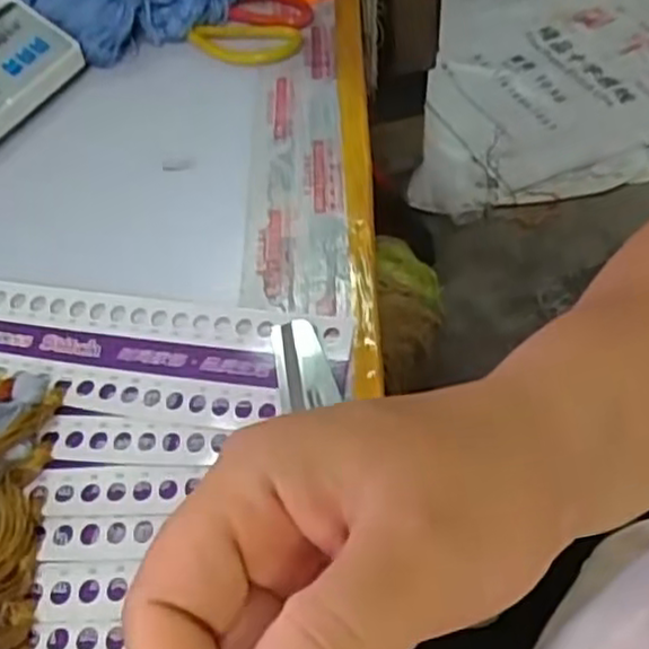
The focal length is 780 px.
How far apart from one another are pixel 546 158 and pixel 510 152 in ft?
0.215

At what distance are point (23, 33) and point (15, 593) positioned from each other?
44.8 cm

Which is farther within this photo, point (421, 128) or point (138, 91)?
point (421, 128)

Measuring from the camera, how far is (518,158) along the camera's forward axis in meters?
1.438

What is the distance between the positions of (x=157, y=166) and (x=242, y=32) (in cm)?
16.8

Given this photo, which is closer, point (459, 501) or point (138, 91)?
point (459, 501)

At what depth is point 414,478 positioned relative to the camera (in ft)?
0.550

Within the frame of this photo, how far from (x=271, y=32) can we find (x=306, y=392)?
0.367m

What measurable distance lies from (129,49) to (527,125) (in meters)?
1.009

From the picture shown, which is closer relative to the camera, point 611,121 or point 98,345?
point 98,345

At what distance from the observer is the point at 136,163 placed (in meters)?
0.571

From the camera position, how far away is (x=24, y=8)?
62.1 cm

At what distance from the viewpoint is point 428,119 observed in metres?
1.396

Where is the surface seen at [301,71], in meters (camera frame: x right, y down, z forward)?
(-0.018, -0.204, 0.623)

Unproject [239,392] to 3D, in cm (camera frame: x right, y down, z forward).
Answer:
(-4.8, 3.8, 44.1)

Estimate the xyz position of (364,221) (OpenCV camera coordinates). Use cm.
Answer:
(2.7, -7.0, 52.8)

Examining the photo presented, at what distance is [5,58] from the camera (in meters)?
0.600

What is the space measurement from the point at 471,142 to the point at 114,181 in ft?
3.313

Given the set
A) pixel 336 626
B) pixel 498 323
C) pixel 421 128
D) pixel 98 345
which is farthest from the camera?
pixel 421 128

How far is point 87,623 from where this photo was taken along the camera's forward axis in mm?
364

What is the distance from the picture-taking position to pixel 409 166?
1395mm

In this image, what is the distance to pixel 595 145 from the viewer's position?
4.767ft

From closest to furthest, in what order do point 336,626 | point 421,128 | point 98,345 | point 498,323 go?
point 336,626
point 98,345
point 498,323
point 421,128
